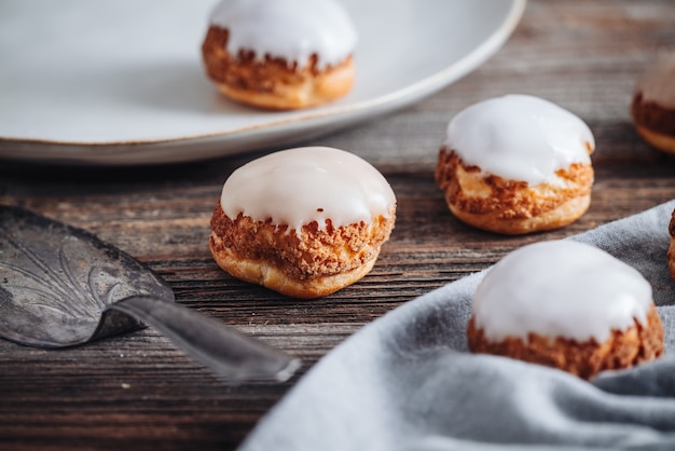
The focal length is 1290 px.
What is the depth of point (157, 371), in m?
0.377
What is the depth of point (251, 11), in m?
0.512
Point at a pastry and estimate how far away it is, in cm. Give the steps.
Position in the image: (566, 310)
Endpoints: (473, 299), (659, 320)
Size in the image = sqrt((659 - 473)^2 + (320 - 299)^2) = 187 px
True size ≈ 5.1 cm
Distance = focal length * true size / size in the image = 1290 * 5.1 / 187 = 35.2 cm
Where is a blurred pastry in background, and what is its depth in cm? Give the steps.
Position in the image: (517, 165)
Endpoints: (438, 163), (592, 167)
Size in the image = sqrt((592 - 438)^2 + (167 - 163)^2) = 154 px
True size ≈ 5.3 cm
Distance = focal length * true size / size in the image = 1290 * 5.3 / 154 = 44.4 cm
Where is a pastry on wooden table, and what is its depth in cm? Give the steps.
Position in the image: (302, 220)
Endpoints: (211, 237), (395, 203)
Size in the image = sqrt((395 - 211)^2 + (237 - 203)^2) = 187 px
True size ≈ 5.9 cm
Distance = focal length * true size / size in the image = 1290 * 5.9 / 187 = 40.7 cm
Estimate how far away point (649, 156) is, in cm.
51.1
